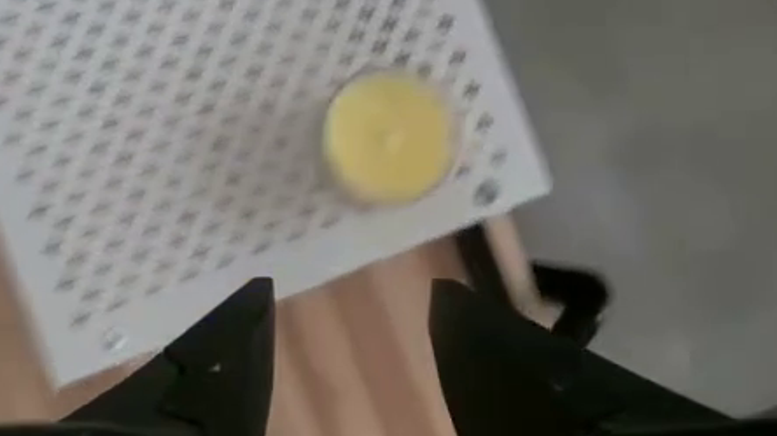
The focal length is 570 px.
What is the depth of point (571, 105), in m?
1.326
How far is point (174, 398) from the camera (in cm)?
6.2
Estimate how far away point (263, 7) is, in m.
0.241
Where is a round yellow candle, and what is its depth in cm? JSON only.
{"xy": [389, 121], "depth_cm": 20.5}
